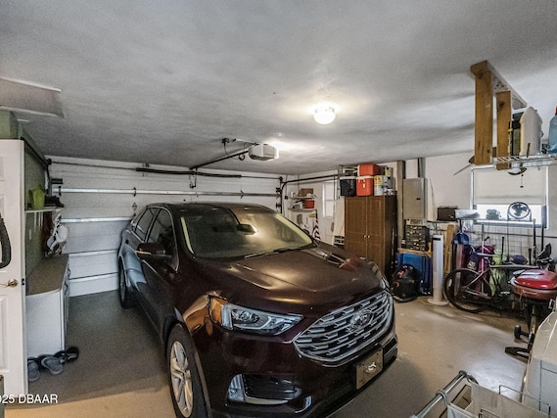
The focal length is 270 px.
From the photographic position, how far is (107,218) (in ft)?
16.9

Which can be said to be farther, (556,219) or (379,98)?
(556,219)

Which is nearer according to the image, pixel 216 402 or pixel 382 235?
pixel 216 402

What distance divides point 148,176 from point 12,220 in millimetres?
3516

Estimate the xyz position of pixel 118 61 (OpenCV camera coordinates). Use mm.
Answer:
(-923, -860, 1619)

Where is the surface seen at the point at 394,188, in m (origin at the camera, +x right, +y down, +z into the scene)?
(2.42, -0.43, 5.51)

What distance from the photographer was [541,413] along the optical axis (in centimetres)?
119

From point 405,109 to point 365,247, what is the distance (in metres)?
3.67

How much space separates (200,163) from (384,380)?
474cm

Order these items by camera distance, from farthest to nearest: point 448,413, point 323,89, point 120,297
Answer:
point 120,297 > point 323,89 > point 448,413

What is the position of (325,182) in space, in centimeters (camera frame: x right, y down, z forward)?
(127, -71, 714)

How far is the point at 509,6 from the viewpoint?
1.10 meters

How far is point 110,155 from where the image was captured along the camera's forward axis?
4642mm

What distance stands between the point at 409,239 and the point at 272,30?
15.8 feet

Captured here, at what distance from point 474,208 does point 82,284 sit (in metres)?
7.00

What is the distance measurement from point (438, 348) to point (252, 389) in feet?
7.85

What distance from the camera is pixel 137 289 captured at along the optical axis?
125 inches

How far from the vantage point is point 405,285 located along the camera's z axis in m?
4.46

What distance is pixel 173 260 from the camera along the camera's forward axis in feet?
7.39

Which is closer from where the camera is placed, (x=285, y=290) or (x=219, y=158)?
(x=285, y=290)

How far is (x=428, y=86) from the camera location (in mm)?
1901

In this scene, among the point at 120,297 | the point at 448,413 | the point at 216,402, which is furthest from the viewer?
the point at 120,297

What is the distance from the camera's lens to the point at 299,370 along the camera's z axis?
58.6 inches
